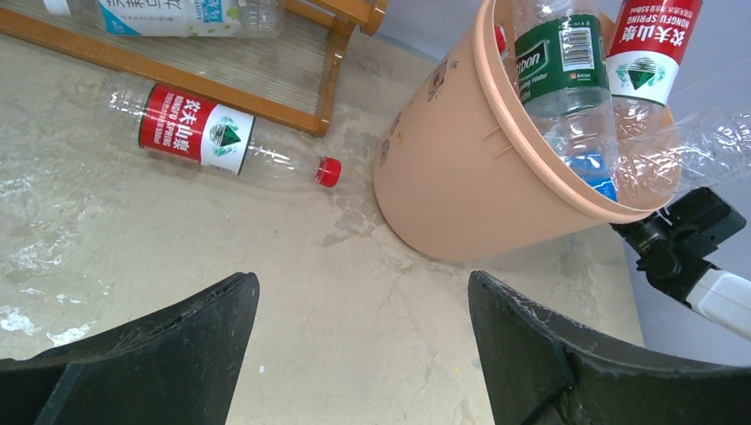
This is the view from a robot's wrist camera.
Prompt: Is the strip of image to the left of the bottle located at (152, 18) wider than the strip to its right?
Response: no

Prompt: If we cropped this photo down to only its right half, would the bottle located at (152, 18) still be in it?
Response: no

